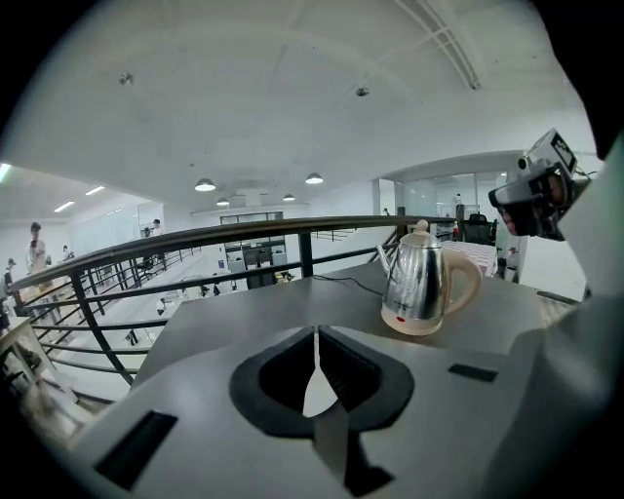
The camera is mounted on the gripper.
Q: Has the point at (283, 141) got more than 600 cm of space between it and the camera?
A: nope
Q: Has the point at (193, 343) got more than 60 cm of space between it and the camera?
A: nope
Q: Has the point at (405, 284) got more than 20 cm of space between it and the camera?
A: yep
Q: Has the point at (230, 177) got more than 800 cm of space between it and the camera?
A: nope
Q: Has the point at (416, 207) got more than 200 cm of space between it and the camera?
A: yep
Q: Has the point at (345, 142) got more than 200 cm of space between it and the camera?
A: yep
